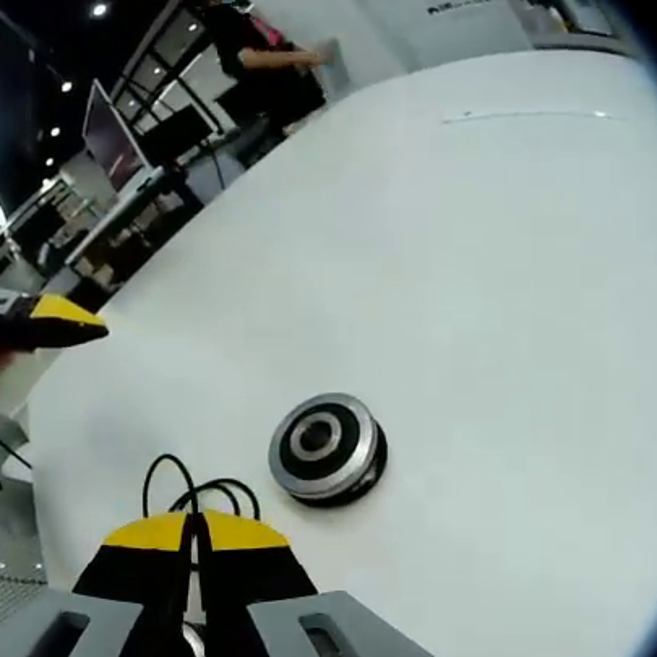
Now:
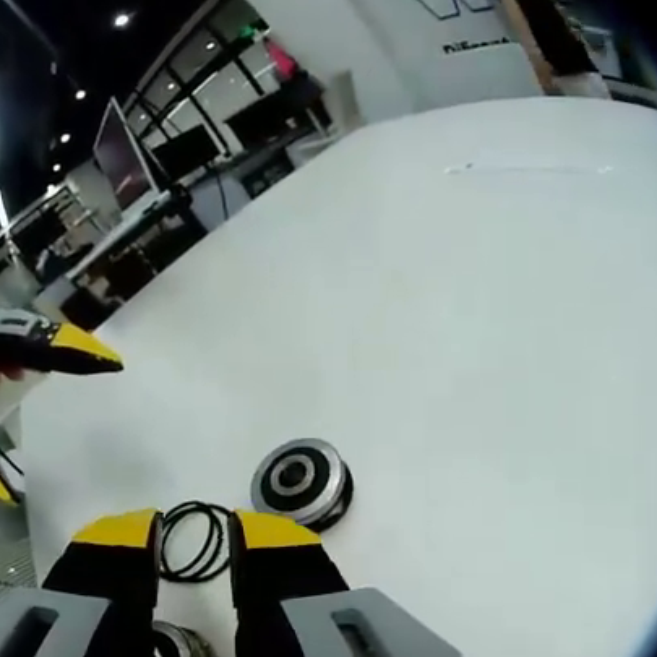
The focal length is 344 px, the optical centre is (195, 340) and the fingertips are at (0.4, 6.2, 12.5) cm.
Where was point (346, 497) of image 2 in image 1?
[379, 460]
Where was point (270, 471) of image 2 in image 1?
[289, 433]
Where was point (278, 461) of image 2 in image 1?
[298, 421]
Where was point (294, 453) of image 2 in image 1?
[316, 411]
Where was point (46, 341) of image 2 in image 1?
[25, 315]
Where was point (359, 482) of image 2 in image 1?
[391, 443]
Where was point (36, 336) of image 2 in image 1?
[15, 312]
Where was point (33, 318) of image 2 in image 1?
[14, 295]
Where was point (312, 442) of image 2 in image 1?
[336, 397]
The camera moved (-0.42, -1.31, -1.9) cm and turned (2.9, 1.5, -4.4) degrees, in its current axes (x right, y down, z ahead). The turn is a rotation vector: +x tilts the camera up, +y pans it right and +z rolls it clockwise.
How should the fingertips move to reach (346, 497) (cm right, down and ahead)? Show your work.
Same point in image 1: (379, 460)
Lens distortion: large, but it mostly cancels out here
Corrected for the turn = (379, 460) rotated by (-2.9, -1.5, 4.4) degrees = (361, 492)
Shift in x = 361 - 346 = 15 px
Pixels from centre = 361 - 195 = 166 px
Depth = (focal length * move right - pixels from centre * move ahead) / shift = (344 * (-0.42) - 166 * (-1.9)) / 15 = (-144.48 - (-315.4)) / 15 = 170.92 / 15 = 11.4 cm
Right of the camera ~ 5.8 cm
Down from the camera ~ 6.1 cm
From the fingertips = (right, down, depth) - fingertips = (5.8, 6.1, 11.4) - (0.4, 6.2, 12.5) = (5.4, -0.1, -1.1) cm
Between the fingers? no
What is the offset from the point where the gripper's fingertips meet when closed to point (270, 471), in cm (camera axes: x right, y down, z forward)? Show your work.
Same point in image 1: (289, 433)
Lens distortion: too large to triangulate
Depth ~ 14.3 cm
Right of the camera ~ 3.3 cm
Down from the camera ~ 5.9 cm
From the fingertips = (right, down, depth) - fingertips = (3.3, 5.9, 14.3) - (0.4, 6.2, 12.5) = (2.9, -0.3, 1.8) cm
Between the fingers? no
